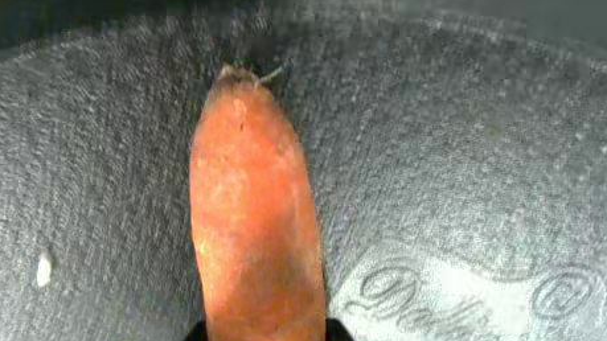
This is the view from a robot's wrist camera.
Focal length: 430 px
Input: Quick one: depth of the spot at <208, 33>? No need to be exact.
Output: about 7 centimetres
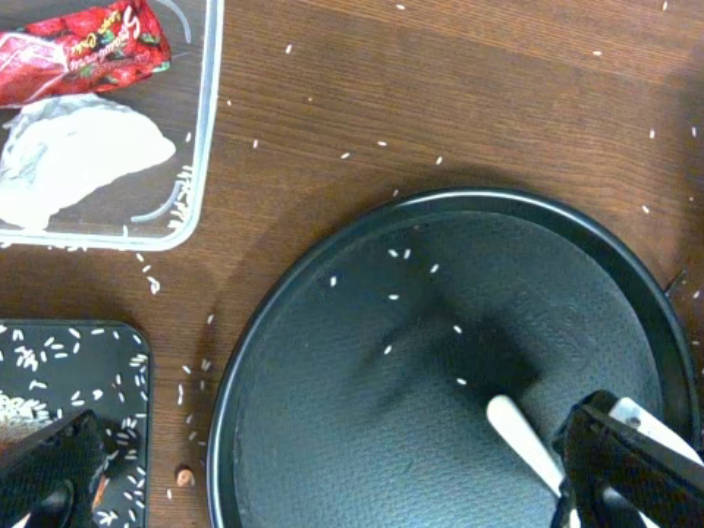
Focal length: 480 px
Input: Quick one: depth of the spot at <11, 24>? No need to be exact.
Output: about 28 centimetres
